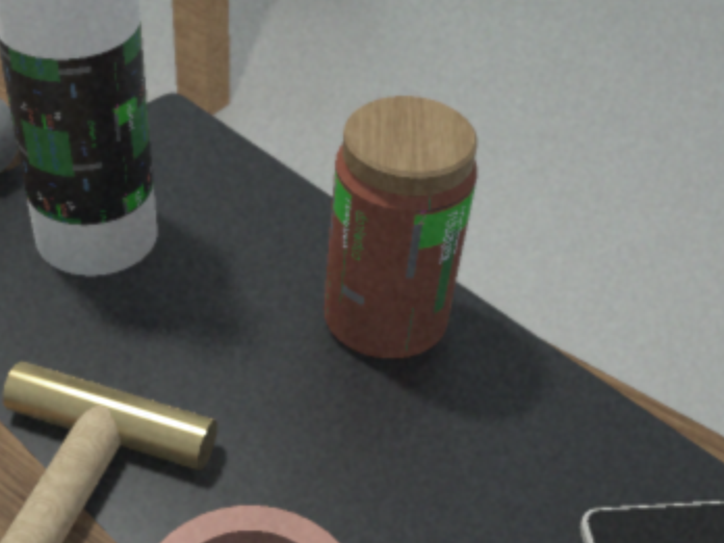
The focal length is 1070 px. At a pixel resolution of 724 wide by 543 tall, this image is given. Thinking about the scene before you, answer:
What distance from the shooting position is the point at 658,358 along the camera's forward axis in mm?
1858

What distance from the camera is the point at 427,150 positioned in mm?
527

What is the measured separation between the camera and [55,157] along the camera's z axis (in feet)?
1.885

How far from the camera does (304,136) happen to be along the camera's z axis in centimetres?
224.3

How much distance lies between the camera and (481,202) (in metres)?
2.127

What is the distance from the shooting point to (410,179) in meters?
0.515

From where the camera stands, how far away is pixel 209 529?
0.486 metres

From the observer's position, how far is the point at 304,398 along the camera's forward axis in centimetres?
57.9
